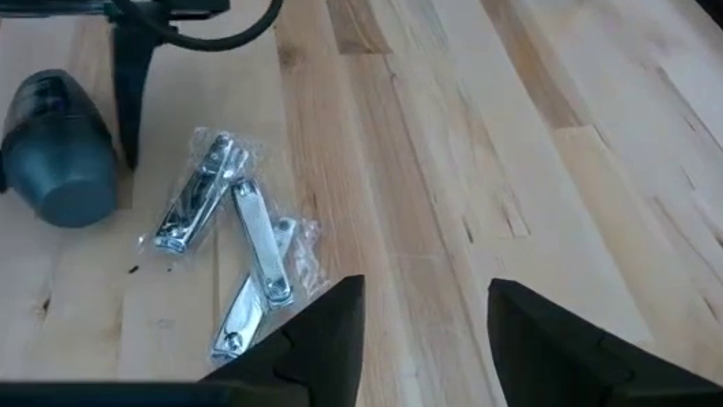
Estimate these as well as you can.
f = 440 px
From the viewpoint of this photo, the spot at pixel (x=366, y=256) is 9.5 in away.
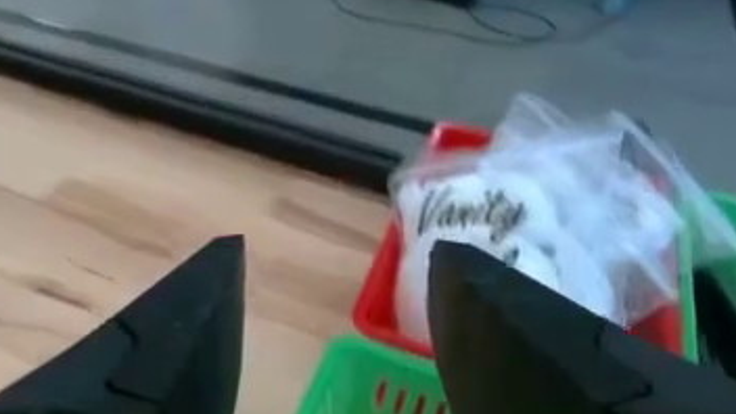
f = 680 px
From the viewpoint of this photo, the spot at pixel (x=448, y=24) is 106.5 in away.
